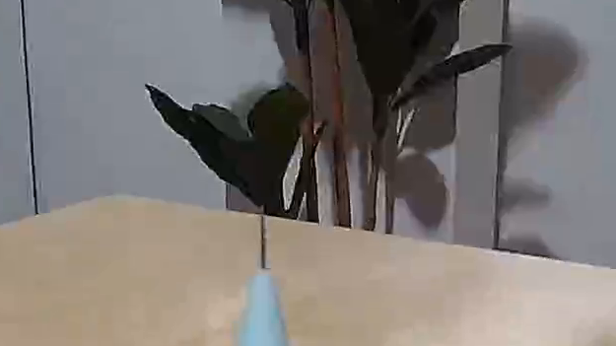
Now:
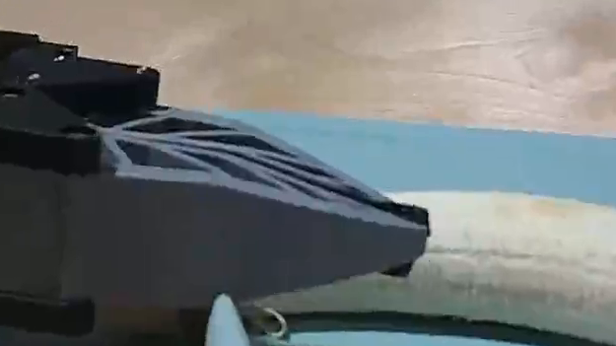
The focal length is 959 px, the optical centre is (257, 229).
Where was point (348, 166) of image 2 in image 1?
out of view
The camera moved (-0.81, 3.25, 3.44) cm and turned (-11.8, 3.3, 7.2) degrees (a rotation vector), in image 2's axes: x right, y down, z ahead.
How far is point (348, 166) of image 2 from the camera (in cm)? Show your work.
Match in image 1: out of view, so can't triangulate
Depth by eye ≈ 31.0 cm
